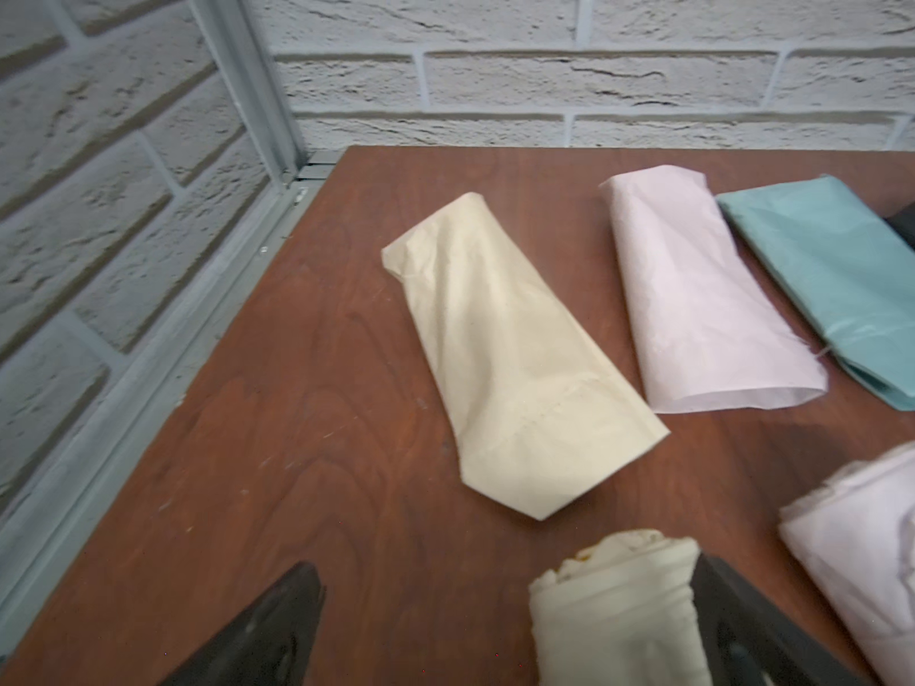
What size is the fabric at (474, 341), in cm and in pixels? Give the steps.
Physical span ≈ 16.1 cm
Edges: (394, 241), (591, 488)
Span in pixels = √((591 − 394)² + (488 − 241)²) = 316 px
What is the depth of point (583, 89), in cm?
36.8
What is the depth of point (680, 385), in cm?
18.2
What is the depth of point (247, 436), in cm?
19.4
